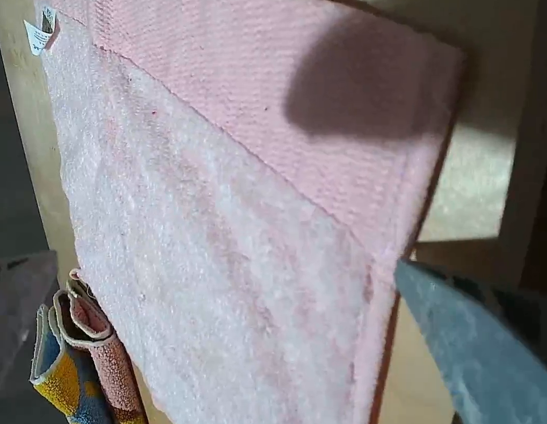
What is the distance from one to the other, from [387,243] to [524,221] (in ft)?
0.110

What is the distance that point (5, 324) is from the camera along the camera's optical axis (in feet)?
0.285

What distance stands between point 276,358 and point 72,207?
286 millimetres

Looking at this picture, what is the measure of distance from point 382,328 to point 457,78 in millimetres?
77

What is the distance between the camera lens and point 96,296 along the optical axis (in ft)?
1.552

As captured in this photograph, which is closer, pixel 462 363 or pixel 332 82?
pixel 462 363

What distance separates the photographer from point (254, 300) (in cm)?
20.0

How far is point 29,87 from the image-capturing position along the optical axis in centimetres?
45.8

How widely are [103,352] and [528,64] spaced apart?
17.55 inches

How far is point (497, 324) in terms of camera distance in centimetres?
8.3

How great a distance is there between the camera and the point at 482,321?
0.285ft

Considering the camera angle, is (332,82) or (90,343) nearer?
(332,82)

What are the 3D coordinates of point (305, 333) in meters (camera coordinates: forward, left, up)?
(0.178, -0.011, -0.041)

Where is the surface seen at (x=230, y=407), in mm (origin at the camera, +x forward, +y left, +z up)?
(265, 21, -99)

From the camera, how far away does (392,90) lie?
11.2 centimetres

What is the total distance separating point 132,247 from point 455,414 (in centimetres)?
21.8

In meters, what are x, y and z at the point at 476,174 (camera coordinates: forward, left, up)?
(0.108, -0.043, 0.007)

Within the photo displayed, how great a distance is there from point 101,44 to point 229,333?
14.8cm

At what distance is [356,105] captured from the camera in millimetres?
122

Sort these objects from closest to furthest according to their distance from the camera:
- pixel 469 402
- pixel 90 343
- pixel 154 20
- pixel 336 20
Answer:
pixel 469 402, pixel 336 20, pixel 154 20, pixel 90 343

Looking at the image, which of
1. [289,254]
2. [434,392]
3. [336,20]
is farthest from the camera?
[289,254]

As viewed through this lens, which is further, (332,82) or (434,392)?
(434,392)

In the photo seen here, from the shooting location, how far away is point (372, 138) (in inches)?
4.79
